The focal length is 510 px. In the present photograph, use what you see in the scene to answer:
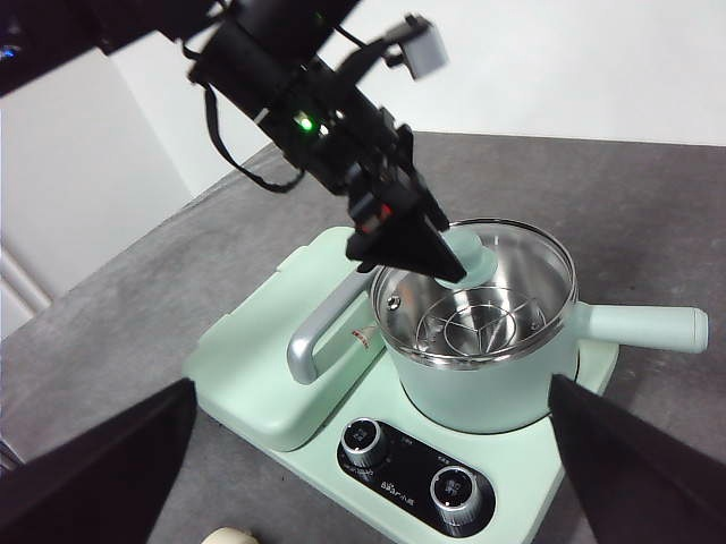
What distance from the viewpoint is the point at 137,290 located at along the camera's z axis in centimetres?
79.5

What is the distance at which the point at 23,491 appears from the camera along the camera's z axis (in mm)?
75

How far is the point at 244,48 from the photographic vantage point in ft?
0.97

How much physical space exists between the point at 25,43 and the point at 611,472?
0.33 m

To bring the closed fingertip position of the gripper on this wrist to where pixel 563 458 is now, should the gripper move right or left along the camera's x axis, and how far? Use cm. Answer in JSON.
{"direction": "right", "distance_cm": 4.1}

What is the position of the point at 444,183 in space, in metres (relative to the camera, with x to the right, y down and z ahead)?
(0.111, -0.136, 0.791)

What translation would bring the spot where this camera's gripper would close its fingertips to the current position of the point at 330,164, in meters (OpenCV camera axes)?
(-0.027, -0.097, 0.203)

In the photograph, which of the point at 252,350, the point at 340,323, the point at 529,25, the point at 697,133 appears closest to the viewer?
the point at 340,323

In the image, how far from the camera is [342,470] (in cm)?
40.4

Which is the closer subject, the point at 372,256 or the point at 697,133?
the point at 372,256

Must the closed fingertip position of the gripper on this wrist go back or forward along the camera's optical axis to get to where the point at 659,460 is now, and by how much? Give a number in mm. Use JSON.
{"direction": "back", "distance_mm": 41}

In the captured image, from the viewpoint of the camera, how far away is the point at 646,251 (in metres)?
0.57

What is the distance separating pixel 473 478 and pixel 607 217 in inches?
16.06

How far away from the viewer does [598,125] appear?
752 millimetres

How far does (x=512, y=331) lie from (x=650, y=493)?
1.090ft

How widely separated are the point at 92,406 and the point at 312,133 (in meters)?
0.50

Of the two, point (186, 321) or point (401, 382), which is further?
point (186, 321)

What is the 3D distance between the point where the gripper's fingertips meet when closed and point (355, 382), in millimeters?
352

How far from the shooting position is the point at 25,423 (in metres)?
0.64

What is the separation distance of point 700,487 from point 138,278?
0.86m

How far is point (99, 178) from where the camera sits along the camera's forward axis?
144.8cm

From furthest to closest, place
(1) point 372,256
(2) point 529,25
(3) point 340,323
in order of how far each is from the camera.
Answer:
(2) point 529,25
(3) point 340,323
(1) point 372,256

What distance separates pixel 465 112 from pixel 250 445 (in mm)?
637

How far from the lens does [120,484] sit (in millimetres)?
92

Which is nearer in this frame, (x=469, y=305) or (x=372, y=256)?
(x=372, y=256)

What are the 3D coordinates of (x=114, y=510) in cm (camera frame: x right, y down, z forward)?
(-4.6, 4.3, 9.1)

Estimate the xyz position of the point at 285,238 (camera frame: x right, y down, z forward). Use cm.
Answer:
(-13.5, -5.0, 79.6)
